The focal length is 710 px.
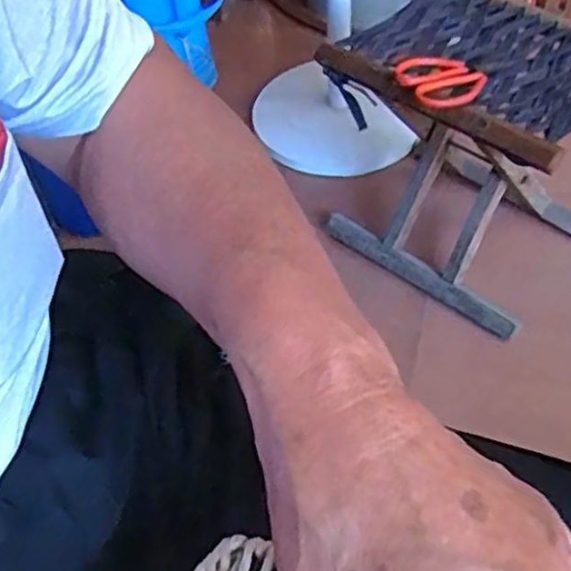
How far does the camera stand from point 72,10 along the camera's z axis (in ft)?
1.003

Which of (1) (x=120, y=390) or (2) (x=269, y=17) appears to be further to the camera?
(2) (x=269, y=17)

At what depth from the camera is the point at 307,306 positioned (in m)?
0.243

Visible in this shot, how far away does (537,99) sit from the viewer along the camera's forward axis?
0.771 meters

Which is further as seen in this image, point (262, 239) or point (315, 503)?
point (262, 239)

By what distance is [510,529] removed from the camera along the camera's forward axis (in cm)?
19.9

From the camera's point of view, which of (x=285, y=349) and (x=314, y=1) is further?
(x=314, y=1)

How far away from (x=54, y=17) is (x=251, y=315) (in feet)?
0.533

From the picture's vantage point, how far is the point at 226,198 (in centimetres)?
29.0

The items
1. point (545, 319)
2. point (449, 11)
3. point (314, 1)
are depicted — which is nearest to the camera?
point (449, 11)

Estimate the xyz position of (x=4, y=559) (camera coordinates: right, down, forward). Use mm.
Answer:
(-119, 116, 305)

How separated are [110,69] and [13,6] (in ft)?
0.174

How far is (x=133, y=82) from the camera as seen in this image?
0.342 metres

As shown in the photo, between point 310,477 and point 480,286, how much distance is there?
837 mm

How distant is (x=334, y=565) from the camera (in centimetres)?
19.9

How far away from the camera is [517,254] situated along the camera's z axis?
103.0 centimetres

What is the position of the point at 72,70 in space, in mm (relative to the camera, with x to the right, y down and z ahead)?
(-96, -97, 318)

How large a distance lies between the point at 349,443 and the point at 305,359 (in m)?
0.032

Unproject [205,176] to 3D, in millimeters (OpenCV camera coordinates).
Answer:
(-34, -46, 300)

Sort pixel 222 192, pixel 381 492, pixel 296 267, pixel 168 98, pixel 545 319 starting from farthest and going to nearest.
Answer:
1. pixel 545 319
2. pixel 168 98
3. pixel 222 192
4. pixel 296 267
5. pixel 381 492

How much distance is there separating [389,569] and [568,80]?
711mm

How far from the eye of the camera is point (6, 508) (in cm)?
31.7

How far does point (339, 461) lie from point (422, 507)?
27 millimetres
